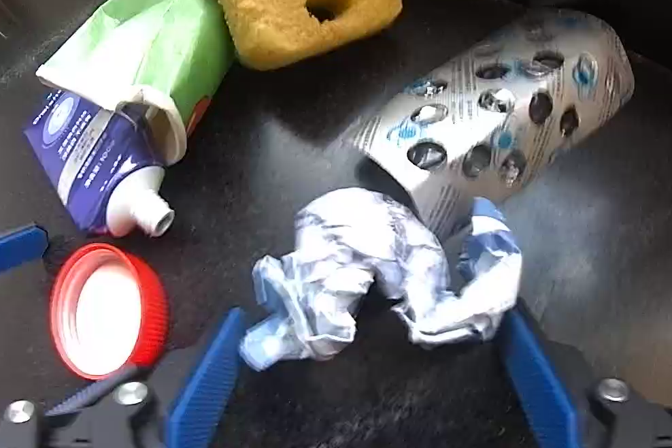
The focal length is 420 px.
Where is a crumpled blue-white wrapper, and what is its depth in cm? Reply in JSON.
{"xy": [377, 273], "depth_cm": 10.6}
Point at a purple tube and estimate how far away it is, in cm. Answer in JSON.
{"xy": [97, 158], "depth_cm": 14.1}
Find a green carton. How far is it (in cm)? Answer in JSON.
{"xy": [152, 48], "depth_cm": 12.5}
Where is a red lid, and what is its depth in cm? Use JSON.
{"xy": [108, 312], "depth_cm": 13.1}
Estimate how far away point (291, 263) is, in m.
0.11
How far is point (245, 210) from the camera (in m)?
0.15
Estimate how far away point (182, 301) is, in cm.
13.7
